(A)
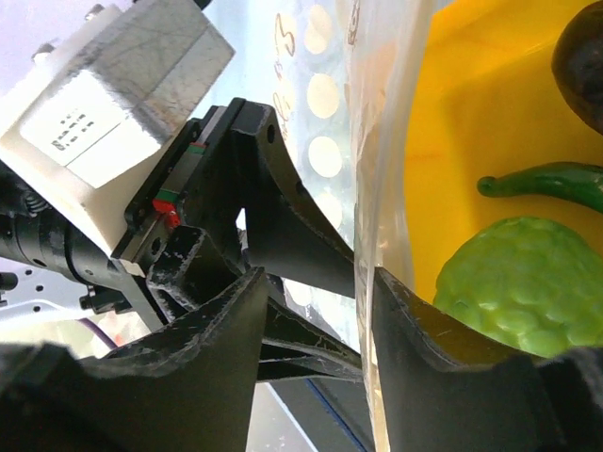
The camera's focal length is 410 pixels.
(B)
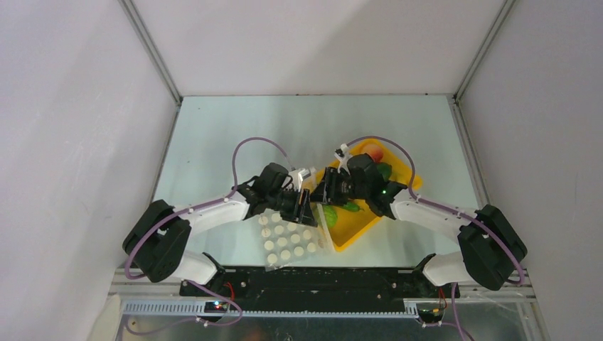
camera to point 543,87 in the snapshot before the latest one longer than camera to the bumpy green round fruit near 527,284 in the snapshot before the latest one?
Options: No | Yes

Yes

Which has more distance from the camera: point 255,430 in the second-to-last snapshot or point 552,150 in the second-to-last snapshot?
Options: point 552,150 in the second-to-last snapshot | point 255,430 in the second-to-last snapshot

point 255,430 in the second-to-last snapshot

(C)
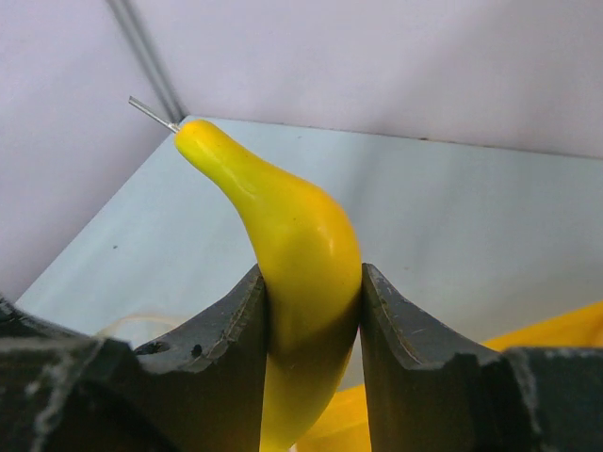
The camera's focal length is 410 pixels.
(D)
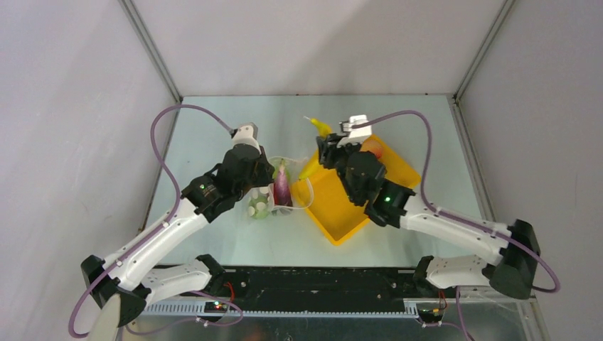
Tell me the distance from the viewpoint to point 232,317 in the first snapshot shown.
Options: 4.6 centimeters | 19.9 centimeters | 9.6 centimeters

9.6 centimeters

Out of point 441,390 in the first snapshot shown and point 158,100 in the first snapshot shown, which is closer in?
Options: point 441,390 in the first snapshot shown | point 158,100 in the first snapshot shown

point 441,390 in the first snapshot shown

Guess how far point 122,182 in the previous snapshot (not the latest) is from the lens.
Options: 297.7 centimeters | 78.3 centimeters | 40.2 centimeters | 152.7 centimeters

78.3 centimeters

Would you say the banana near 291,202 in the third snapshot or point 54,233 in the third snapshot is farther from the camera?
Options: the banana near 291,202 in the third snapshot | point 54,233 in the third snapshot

point 54,233 in the third snapshot

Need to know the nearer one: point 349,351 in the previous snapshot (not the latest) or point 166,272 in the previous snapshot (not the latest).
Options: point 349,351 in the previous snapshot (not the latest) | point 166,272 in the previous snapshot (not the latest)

point 349,351 in the previous snapshot (not the latest)

